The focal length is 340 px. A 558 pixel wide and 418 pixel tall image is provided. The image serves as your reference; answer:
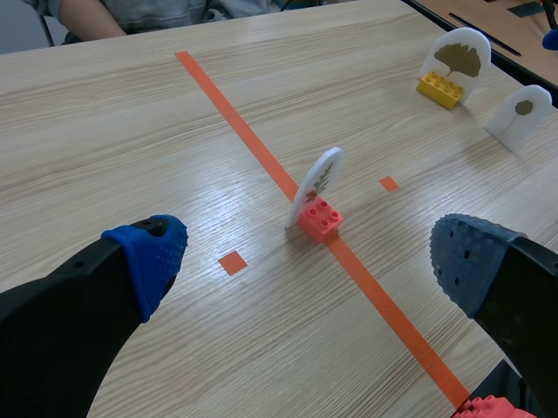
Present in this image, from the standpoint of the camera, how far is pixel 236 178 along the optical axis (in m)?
0.377

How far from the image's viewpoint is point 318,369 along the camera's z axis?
0.919ft

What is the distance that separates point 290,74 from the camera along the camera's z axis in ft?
1.668

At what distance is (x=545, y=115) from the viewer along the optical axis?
1.499ft

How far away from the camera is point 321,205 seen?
0.351 metres

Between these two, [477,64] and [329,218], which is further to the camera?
[477,64]

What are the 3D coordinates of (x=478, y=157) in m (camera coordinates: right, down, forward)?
(0.276, -0.084, 0.479)

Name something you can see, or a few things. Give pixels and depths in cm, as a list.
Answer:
- ginkgo-leaf card (456, 55): 51.3 cm
- yellow brick (439, 88): 52.8 cm
- small white card (521, 112): 47.4 cm
- white arched fern-leaf card (317, 184): 31.5 cm
- red brick (320, 219): 34.3 cm

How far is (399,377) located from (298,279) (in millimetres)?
120

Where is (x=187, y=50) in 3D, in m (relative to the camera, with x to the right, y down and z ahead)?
(-0.137, -0.242, 0.496)

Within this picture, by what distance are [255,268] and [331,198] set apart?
0.410 feet

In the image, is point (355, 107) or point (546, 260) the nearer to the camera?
point (546, 260)

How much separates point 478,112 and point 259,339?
0.501 metres

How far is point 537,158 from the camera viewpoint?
1.652ft

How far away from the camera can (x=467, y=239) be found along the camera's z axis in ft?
0.314

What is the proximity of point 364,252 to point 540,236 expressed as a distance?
9.39 inches

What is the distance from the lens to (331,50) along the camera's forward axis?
568 millimetres
